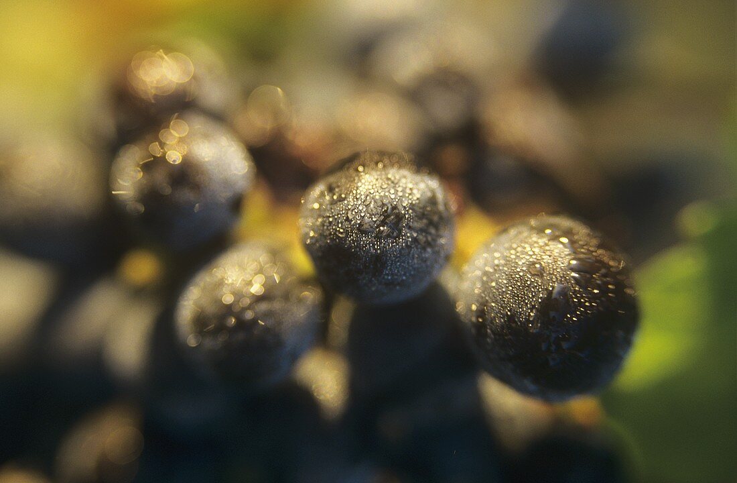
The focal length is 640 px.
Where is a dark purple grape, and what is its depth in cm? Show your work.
Position in the image: (549, 307)
Edges: (506, 229), (595, 390)
Apparent span = √((595 − 506)² + (390 − 229)²) = 184 px
Real span ≈ 1.4 cm
Distance = focal length × real span / apparent span = 640 × 1.4 / 184 = 4.9 cm
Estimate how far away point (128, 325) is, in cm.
6.6
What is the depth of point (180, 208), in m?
0.06
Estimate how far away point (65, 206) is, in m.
0.06
